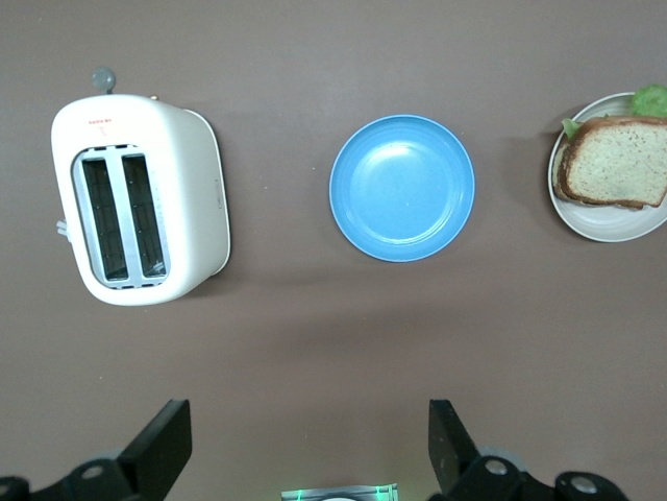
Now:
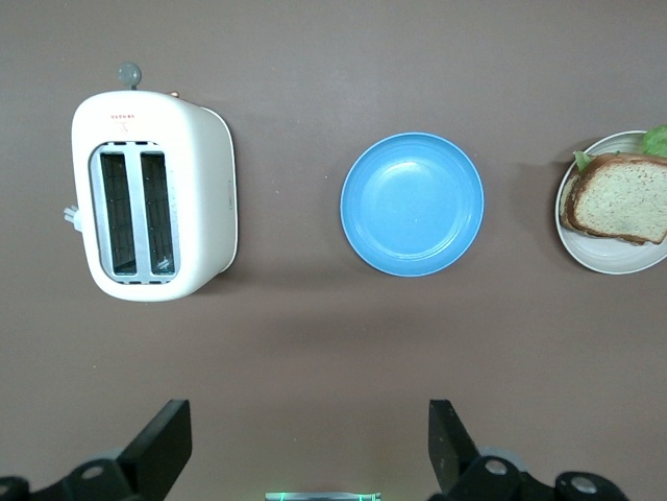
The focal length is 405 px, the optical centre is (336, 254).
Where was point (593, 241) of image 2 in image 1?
[590, 210]
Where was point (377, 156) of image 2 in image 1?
[363, 142]
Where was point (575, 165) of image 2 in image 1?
[564, 134]
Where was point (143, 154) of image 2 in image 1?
[124, 158]
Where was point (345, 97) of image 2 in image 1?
[325, 86]
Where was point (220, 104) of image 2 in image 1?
[201, 105]
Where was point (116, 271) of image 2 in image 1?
[108, 278]
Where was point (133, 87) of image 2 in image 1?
[109, 91]
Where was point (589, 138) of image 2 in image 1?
[576, 105]
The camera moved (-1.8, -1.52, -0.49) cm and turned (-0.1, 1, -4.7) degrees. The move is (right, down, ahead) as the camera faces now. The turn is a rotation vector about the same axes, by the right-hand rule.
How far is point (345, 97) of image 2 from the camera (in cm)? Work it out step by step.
Match in image 1: (325, 86)
Lens distortion: small
Corrected for the turn = (325, 86) rotated by (0.1, -1, 4.7) degrees = (332, 84)
Shift in x = 332 - 345 = -13 px
Pixels from centre = 332 - 336 = -4 px
Depth = (focal length * move right - pixels from centre * move ahead) / shift = (405 * (-1.8) - (-4) * (-0.49)) / (-13) = (-729 - 1.96) / (-13) = -730.96 / (-13) = 56.2 cm
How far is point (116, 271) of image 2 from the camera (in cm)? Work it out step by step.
Match in image 1: (108, 278)
Lens distortion: small
Corrected for the turn = (108, 278) rotated by (0.1, -1, 4.7) degrees = (97, 258)
Shift in x = 97 - 116 = -19 px
Pixels from centre = 97 - 336 = -239 px
Depth = (focal length * move right - pixels from centre * move ahead) / shift = (405 * (-1.8) - (-239) * (-0.49)) / (-19) = (-729 - 117.11) / (-19) = -846.11 / (-19) = 44.5 cm
